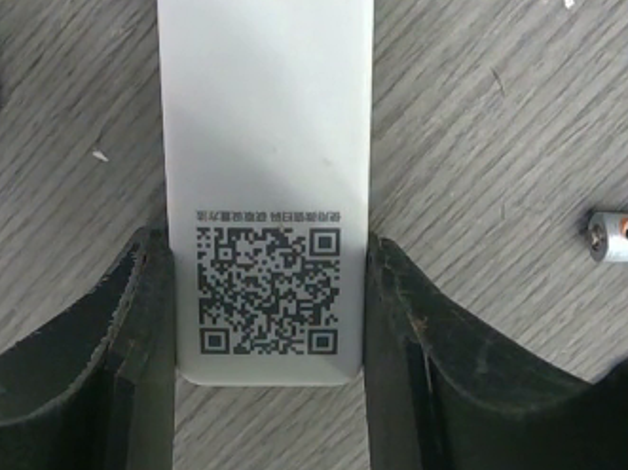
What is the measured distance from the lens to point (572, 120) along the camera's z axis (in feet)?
0.477

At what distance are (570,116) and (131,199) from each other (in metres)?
0.088

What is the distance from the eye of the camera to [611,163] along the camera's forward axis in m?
0.149

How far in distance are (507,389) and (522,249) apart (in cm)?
8.5

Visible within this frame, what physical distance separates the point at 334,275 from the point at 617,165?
62 millimetres

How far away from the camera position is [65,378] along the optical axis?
78mm

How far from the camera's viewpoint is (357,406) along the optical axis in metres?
0.167

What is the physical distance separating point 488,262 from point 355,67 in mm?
57

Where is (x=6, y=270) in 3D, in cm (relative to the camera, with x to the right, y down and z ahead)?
(-6.4, 0.7, 15.3)

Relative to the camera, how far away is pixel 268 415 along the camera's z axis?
167mm

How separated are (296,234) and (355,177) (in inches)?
0.56

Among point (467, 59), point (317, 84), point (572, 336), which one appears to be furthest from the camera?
point (572, 336)

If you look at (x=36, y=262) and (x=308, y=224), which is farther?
(x=36, y=262)

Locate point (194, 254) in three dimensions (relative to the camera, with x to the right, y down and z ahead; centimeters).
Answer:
(-2.1, 0.3, 13.1)

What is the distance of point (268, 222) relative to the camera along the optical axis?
0.424 ft

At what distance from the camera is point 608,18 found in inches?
5.45

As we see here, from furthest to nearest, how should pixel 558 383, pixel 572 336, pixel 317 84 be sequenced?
pixel 572 336 > pixel 317 84 > pixel 558 383

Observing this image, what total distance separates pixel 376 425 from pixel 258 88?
5.7 cm

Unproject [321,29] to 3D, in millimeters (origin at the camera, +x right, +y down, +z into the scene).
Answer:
(1, -33, 117)

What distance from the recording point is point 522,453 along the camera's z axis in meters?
0.050

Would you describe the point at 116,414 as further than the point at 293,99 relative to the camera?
No

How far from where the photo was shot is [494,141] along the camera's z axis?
5.76 inches

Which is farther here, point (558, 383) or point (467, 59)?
point (467, 59)
